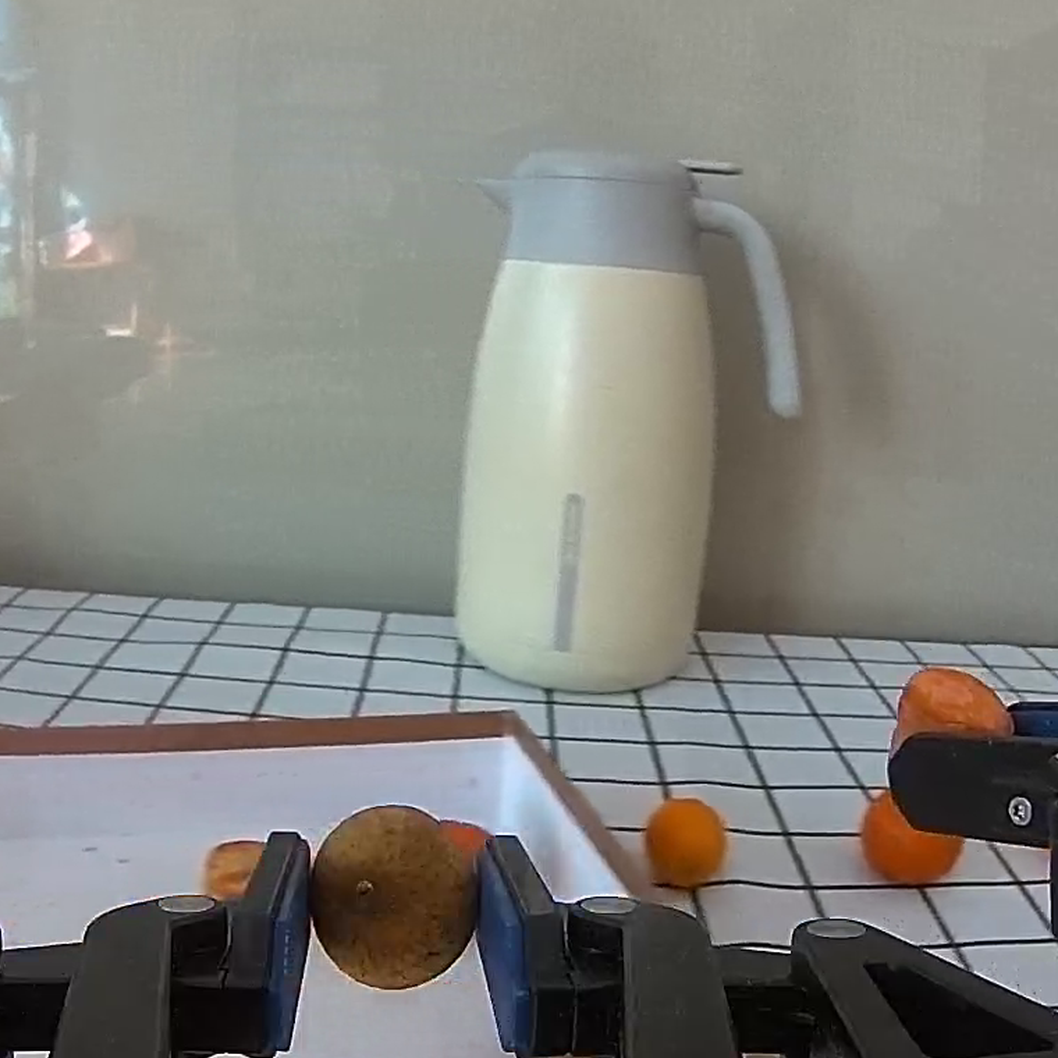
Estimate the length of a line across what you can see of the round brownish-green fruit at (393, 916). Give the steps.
Actual span ≈ 2.6 cm
Opposite edges: (393, 805), (393, 990)
Apparent span = 990 - 805 = 185 px
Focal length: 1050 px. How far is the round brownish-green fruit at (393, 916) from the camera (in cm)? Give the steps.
Depth = focal length · actual span / apparent span = 1050 · 2.6 / 185 = 14.8 cm
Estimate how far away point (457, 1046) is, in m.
0.284
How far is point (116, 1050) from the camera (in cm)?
7.4
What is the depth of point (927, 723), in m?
0.185
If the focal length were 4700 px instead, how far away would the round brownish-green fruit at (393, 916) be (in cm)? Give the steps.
Depth = focal length · actual span / apparent span = 4700 · 2.6 / 185 = 66.1 cm
